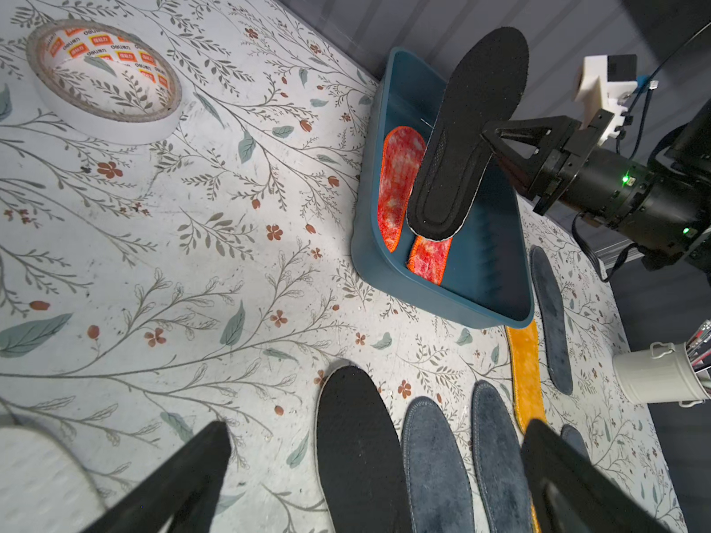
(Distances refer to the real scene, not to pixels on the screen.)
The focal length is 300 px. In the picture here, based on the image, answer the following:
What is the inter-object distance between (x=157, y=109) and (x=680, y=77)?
72.2 cm

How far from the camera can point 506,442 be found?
1.103 ft

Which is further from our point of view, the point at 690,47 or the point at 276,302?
the point at 690,47

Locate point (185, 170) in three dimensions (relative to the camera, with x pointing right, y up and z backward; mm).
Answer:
(-146, 78, -270)

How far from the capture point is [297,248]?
0.976 feet

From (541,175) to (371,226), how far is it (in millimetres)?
162

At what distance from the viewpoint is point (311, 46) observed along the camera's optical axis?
426mm

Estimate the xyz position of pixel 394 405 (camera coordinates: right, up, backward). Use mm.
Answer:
(39, -127, -291)

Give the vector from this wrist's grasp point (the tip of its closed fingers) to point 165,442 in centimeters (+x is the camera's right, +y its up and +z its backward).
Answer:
(-12.7, -5.4, -10.3)

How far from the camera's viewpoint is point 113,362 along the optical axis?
20.0 centimetres

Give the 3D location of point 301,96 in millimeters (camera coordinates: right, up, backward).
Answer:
(-66, 200, -379)

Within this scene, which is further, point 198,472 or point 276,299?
point 276,299

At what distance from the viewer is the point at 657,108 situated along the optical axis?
0.48 m

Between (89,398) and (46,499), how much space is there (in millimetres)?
46

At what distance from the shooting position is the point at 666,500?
48.7 centimetres

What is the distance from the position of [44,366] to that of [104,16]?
0.938 ft

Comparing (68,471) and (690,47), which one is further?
(690,47)

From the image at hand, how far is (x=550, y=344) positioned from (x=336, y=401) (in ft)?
1.29

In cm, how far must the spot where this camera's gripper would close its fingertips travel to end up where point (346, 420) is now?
17.9

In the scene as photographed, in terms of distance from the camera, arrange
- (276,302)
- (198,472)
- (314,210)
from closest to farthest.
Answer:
(198,472)
(276,302)
(314,210)

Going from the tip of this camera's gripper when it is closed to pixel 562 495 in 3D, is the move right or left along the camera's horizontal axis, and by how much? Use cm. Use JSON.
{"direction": "right", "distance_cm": 4.6}

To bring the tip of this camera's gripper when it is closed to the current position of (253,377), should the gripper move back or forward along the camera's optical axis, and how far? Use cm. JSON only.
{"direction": "forward", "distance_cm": 14.2}

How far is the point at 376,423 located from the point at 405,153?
33.1 centimetres

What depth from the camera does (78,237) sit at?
0.705 ft

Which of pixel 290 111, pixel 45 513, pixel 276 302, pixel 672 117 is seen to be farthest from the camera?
pixel 672 117

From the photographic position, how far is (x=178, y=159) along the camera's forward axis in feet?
0.89

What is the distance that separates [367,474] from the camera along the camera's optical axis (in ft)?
0.82
